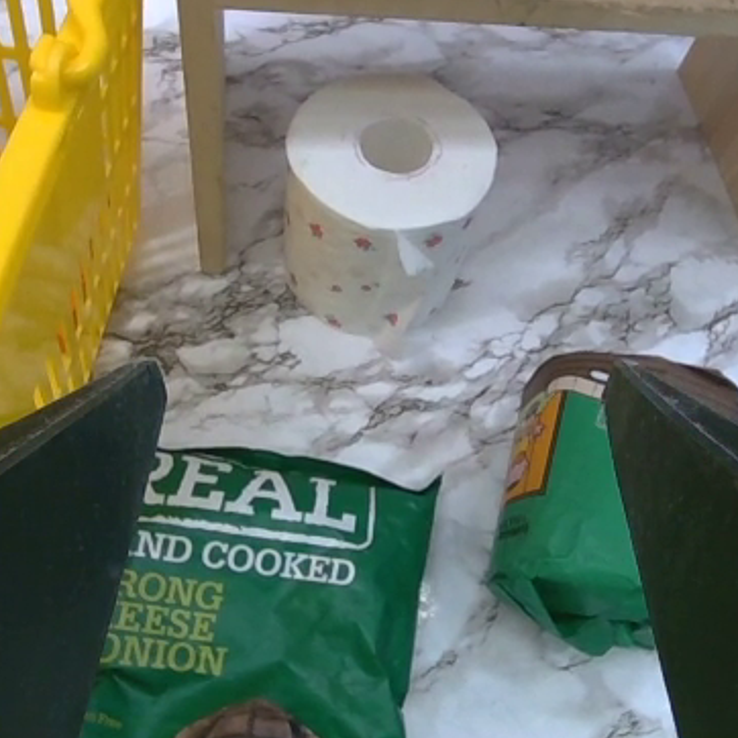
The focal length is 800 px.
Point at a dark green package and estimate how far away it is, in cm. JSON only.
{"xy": [561, 555], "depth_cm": 33.8}
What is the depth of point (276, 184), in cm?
53.7
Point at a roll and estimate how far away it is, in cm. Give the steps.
Location: (390, 153)
Endpoints: (391, 76), (391, 333)
Size in the image = 333 - 76 = 257 px
Physical size: about 14.6 cm
Distance from the camera = focal length * physical size / size in the image = 800 * 14.6 / 257 = 45.4 cm
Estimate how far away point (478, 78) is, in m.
0.625
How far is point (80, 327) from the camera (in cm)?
38.4
